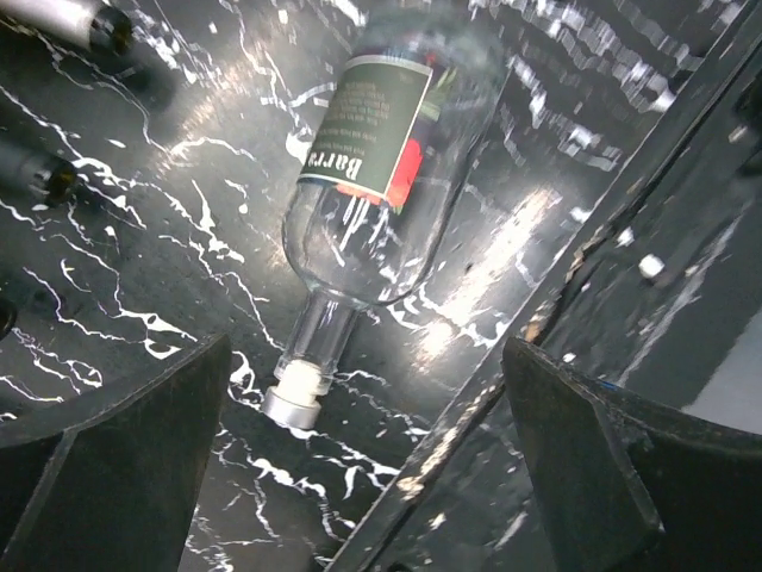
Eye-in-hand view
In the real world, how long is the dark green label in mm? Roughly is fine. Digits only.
70

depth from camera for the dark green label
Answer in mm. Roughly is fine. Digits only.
236

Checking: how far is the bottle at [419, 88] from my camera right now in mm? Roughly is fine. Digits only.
234

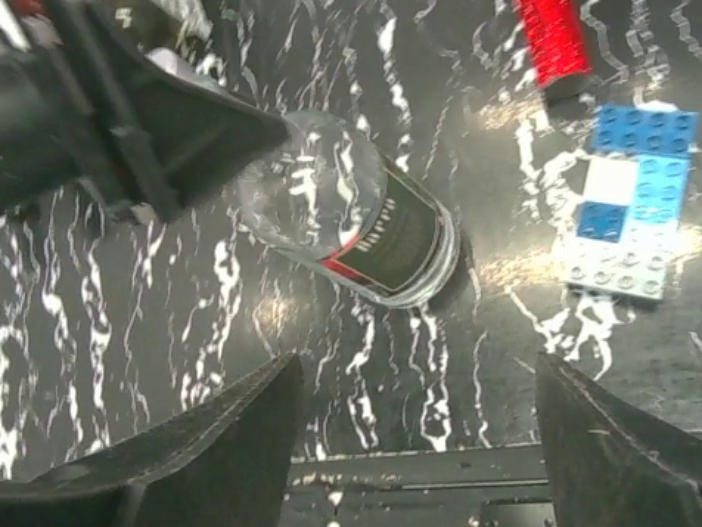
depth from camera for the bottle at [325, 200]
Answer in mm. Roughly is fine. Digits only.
311

